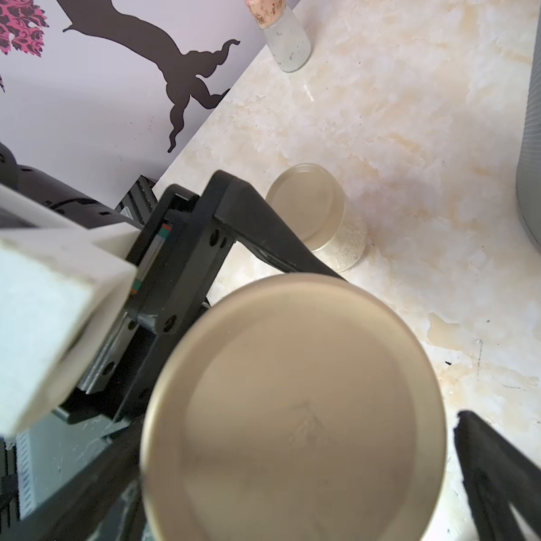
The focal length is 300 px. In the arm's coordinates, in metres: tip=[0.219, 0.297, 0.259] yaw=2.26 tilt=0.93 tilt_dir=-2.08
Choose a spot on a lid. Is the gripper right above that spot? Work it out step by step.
Lid: at (293, 411)
Going straight down, the gripper lands at: (309, 433)
Error right in the image ~ -0.001 m
Error up in the image ~ 0.006 m
Image right, in the arm's axes = (cos(yaw), sin(yaw)) = (cos(2.26), sin(2.26)) = (-0.636, 0.772)
Image up, in the arm's axes = (-sin(yaw), cos(yaw)) = (-0.772, -0.636)
Move = error right * image right + error up * image up = -0.001 * (-0.636, 0.772) + 0.006 * (-0.772, -0.636) = (-0.004, -0.005) m
New position = tip + move = (0.219, 0.297) + (-0.004, -0.005) = (0.215, 0.292) m
Length of the move = sqrt((-0.004)**2 + (-0.005)**2) = 0.006 m
Lined up (within 0.02 m)? 0.006 < 0.02, so yes
